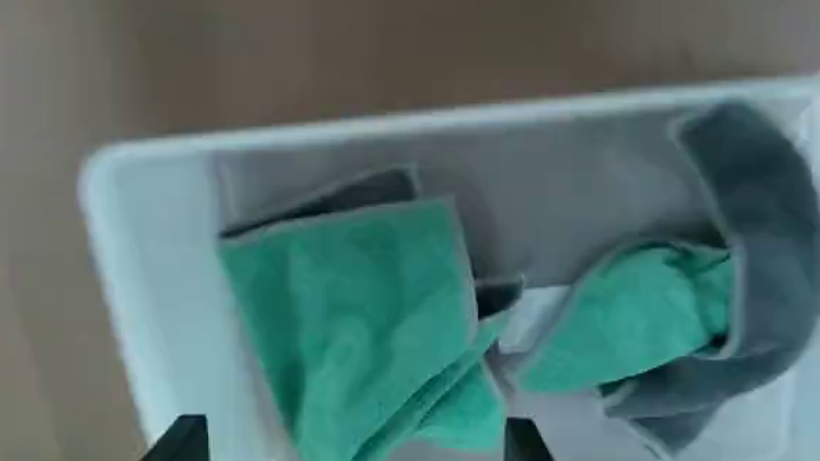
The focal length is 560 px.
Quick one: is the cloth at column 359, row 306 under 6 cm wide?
No.
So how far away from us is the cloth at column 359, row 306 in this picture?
24.9 cm.
